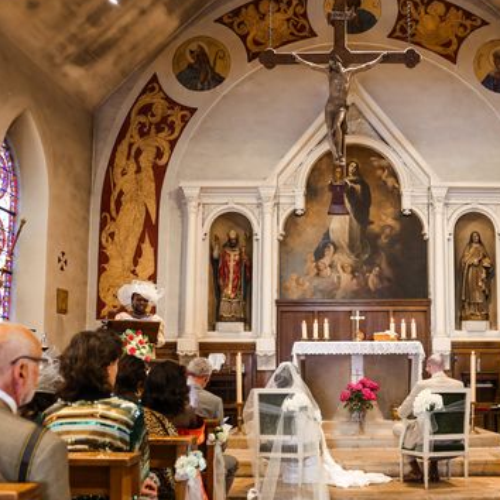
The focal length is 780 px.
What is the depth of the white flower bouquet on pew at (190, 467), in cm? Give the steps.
Edges: (174, 465), (206, 465)
True size: about 16.5 cm
Size in the image = 206 - 174 = 32 px
Distance = focal length * true size / size in the image = 780 * 16.5 / 32 = 402.2 cm
